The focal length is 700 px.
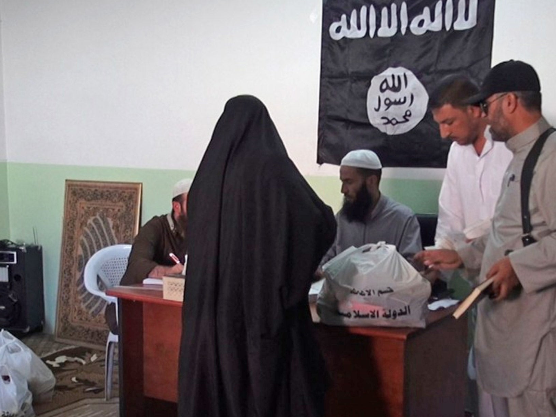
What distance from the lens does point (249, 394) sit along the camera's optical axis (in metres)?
2.15

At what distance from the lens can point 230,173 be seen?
2.17m

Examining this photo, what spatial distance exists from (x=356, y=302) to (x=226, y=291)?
0.47 m

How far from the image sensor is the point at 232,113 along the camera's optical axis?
7.38ft

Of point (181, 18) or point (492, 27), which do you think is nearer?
point (492, 27)

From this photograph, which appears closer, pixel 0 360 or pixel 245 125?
pixel 245 125

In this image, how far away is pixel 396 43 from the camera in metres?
3.78

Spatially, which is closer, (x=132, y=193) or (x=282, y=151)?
(x=282, y=151)

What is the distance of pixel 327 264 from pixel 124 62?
2.85m

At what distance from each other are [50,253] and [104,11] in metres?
1.81

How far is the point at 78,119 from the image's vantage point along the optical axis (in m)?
4.98

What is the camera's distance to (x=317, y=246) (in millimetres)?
2142

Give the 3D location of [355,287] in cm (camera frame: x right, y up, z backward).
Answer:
(26, -26, -232)

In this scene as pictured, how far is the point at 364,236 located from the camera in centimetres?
346

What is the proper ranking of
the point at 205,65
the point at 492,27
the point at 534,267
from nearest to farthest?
the point at 534,267, the point at 492,27, the point at 205,65

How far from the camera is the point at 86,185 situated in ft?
16.3

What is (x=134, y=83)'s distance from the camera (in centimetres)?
473

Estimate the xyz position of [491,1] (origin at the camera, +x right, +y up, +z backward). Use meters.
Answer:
(1.06, 1.03, -3.49)

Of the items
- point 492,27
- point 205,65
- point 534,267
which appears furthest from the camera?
point 205,65

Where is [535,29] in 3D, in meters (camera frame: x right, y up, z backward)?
(1.25, 0.87, -3.41)

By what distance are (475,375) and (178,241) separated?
166cm

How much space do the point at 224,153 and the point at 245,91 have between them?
7.13 feet

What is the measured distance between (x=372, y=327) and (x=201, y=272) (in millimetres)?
607
